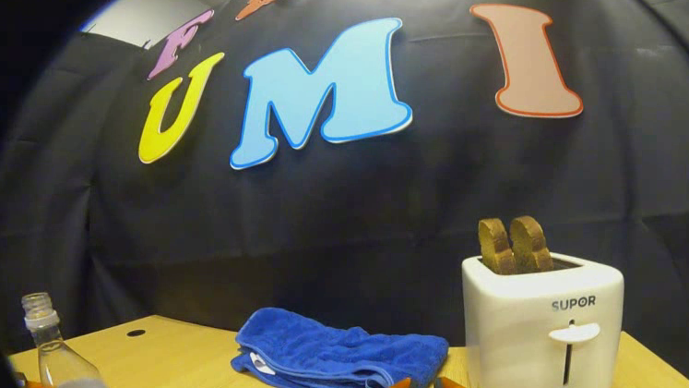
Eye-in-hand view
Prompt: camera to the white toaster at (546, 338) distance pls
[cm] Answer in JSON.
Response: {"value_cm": 13.4}

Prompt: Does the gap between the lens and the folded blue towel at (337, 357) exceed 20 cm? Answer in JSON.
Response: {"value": true}

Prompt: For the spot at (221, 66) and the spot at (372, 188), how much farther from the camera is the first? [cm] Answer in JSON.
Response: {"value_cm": 18.5}

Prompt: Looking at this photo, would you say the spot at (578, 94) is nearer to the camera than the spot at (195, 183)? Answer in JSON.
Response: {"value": true}

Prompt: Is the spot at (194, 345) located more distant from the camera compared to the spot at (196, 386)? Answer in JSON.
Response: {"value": true}

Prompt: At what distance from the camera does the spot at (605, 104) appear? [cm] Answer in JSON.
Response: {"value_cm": 33.6}

